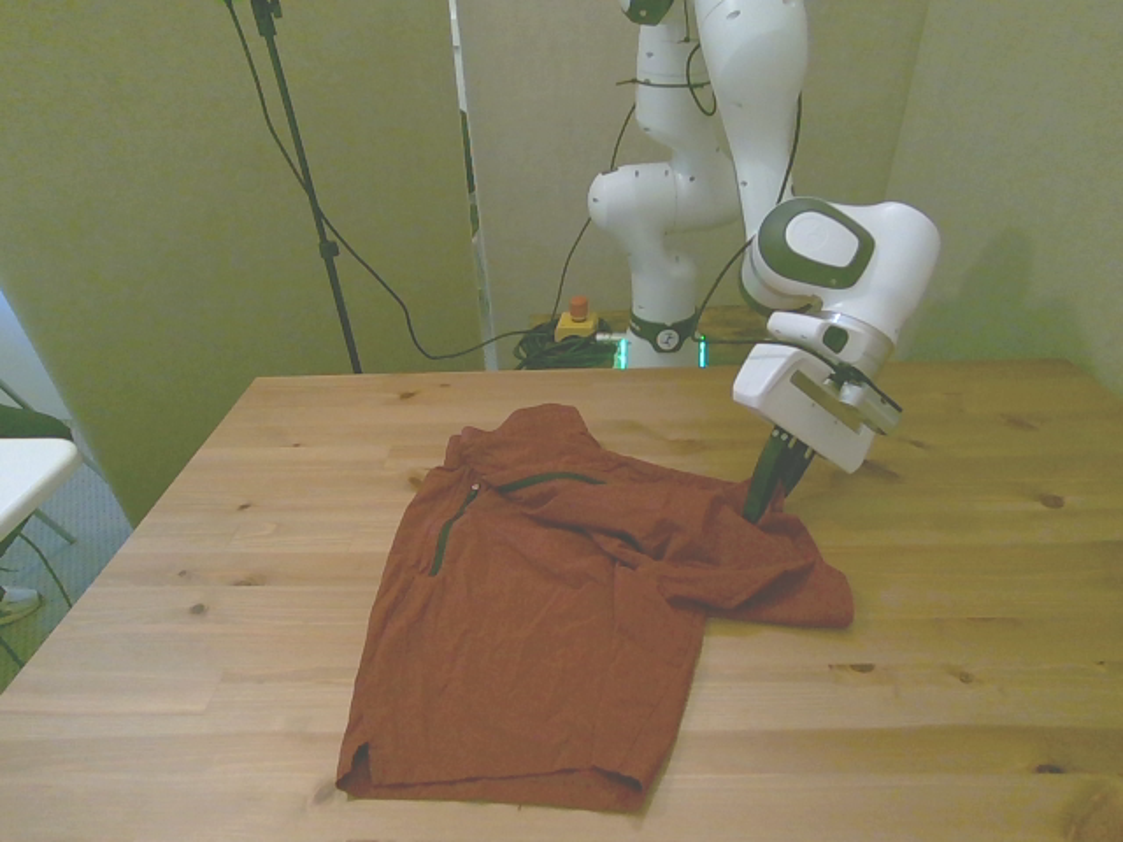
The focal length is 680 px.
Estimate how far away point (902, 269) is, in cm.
65.0
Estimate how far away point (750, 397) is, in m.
0.635
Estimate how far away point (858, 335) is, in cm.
64.5
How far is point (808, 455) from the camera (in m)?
0.696
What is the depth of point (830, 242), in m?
0.648
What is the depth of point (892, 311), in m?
0.655
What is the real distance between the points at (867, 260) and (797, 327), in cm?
9.8
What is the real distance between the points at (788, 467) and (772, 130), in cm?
37.8
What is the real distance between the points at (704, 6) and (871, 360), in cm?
40.8
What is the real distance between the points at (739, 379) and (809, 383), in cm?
7.2
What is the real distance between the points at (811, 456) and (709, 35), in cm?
45.0
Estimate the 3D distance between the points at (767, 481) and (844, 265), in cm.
22.0
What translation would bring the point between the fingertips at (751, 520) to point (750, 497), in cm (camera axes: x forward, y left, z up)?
-0.6, 0.3, 2.4
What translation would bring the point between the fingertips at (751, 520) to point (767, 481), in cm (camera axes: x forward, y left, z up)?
-1.9, -1.1, 4.1
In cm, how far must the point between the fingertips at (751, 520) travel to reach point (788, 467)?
6.6
